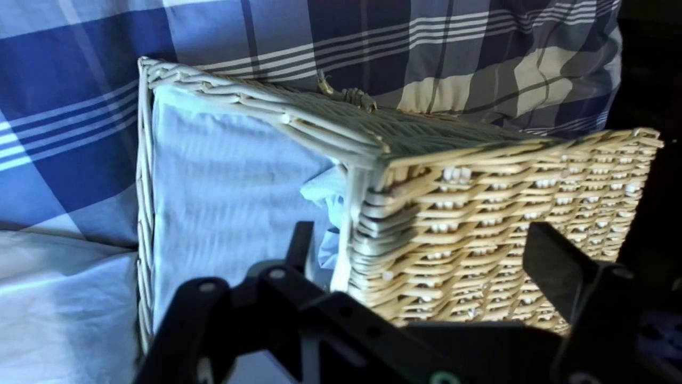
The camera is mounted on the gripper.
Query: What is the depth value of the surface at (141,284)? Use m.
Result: 0.437 m or so.
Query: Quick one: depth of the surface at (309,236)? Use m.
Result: Roughly 0.142 m from the viewpoint.
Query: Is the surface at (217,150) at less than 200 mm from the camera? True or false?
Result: False
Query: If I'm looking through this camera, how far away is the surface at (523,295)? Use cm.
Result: Depth: 28.4 cm.
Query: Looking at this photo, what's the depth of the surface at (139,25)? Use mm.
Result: I'd estimate 356 mm.
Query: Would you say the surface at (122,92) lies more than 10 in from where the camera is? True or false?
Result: True
